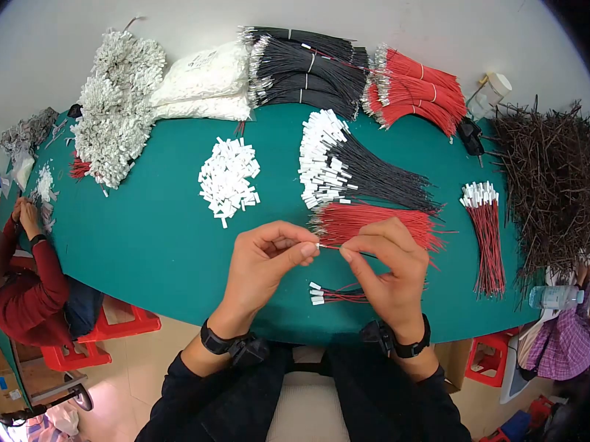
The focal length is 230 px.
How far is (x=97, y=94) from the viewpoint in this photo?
27.8 cm

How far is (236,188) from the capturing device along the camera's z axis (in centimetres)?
40.1

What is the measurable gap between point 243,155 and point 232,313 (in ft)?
0.965

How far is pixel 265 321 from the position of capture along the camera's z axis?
367 mm

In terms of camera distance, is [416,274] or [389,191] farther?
[389,191]

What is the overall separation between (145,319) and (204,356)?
3.430 ft

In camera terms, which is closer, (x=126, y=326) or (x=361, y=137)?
(x=361, y=137)

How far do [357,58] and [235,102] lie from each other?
278mm

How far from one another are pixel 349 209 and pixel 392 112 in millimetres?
237

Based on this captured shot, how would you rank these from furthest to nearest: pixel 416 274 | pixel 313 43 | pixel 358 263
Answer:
1. pixel 313 43
2. pixel 358 263
3. pixel 416 274

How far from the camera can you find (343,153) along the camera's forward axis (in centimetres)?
39.7

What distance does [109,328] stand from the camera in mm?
704

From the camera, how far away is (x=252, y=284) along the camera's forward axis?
9.15 inches

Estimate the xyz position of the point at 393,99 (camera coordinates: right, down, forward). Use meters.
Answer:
(0.199, -0.239, 0.372)

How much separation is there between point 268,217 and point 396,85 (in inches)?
14.10

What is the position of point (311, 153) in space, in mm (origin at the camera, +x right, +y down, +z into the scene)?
(31, -119, 392)

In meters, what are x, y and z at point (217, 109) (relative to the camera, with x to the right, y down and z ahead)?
(-0.151, -0.227, 0.400)

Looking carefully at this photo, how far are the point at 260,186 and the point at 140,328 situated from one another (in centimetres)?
109.9

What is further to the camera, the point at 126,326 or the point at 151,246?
the point at 126,326

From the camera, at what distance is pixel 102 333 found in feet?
2.139

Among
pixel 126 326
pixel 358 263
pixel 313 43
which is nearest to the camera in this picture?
pixel 358 263

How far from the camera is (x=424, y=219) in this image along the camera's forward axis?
0.392 m

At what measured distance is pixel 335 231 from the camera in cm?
38.3
